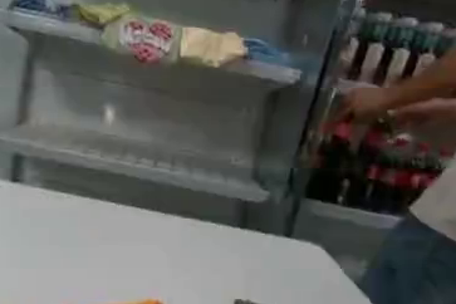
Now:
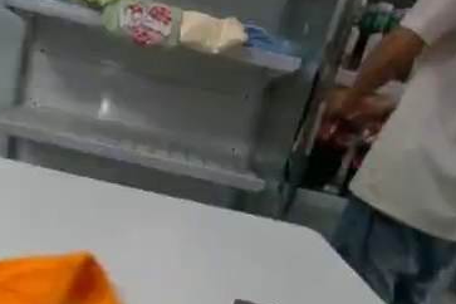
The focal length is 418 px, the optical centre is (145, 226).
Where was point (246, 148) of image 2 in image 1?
[249, 160]
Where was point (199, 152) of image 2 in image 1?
[202, 165]
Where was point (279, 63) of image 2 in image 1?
[280, 75]
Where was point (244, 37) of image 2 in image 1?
[244, 50]
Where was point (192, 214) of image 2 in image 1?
[196, 232]
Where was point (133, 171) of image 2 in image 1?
[137, 185]
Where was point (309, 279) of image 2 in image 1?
[315, 297]
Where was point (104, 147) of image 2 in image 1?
[108, 163]
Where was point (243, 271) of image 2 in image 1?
[247, 291]
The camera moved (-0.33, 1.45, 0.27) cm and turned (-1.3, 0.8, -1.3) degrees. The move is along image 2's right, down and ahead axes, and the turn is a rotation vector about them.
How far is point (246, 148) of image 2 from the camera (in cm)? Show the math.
Match in image 1: (249, 160)
Lens distortion: small
Corrected for the turn = (249, 160) rotated by (1.3, -0.8, 1.3) degrees = (245, 153)
Disparity in y = 153 − 148 = 5 px, too small to triangulate
Depth ≈ 160.9 cm
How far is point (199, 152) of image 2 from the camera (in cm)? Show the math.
Match in image 1: (202, 165)
Lens distortion: small
Corrected for the turn = (202, 165) rotated by (1.3, -0.8, 1.3) degrees = (198, 157)
Disparity in y = 157 − 152 = 5 px, too small to triangulate
Depth ≈ 146.6 cm
